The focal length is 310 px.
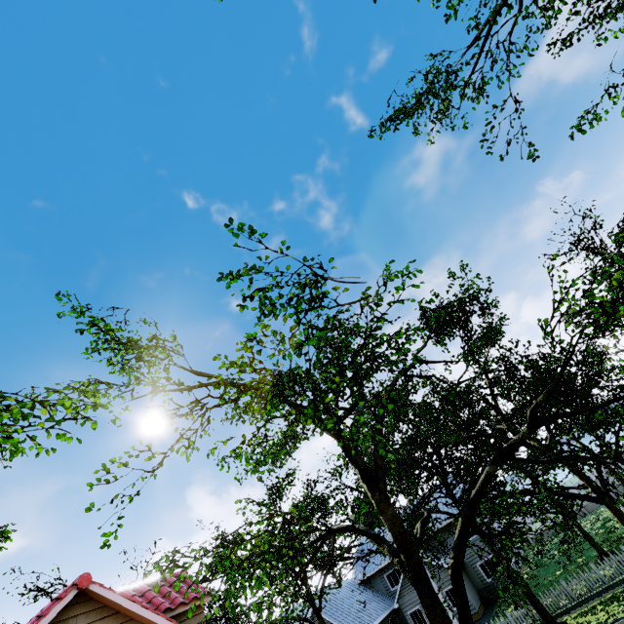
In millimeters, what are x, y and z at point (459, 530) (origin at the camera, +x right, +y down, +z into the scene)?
(2798, 4146, 5910)

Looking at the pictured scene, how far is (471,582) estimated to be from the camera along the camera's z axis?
93.1 feet

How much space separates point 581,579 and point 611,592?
1684mm

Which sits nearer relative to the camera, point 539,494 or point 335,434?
point 335,434

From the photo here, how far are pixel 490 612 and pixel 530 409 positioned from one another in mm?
31112

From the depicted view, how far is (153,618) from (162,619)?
275mm

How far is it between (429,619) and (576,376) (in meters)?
9.78

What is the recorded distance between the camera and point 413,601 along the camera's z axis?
27969mm

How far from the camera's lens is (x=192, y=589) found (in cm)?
681

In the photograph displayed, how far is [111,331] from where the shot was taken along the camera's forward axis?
838cm

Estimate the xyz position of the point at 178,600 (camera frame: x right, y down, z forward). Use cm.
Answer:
(-425, 921, 997)

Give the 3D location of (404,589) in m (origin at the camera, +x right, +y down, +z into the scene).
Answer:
(8.47, 25.50, 28.69)

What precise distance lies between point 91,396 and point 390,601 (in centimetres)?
3625

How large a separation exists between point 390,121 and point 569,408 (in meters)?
22.6

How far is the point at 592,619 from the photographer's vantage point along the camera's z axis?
1586cm

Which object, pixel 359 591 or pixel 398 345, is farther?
pixel 359 591

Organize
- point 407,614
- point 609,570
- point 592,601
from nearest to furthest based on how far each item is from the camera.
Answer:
point 592,601, point 609,570, point 407,614

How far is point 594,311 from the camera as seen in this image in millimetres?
5426

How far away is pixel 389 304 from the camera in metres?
7.06

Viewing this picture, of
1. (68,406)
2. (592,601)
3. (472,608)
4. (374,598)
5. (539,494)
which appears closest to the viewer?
(68,406)

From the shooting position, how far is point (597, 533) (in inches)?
1031

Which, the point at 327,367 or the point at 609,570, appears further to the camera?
the point at 609,570

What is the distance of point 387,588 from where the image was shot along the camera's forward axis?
31906 millimetres
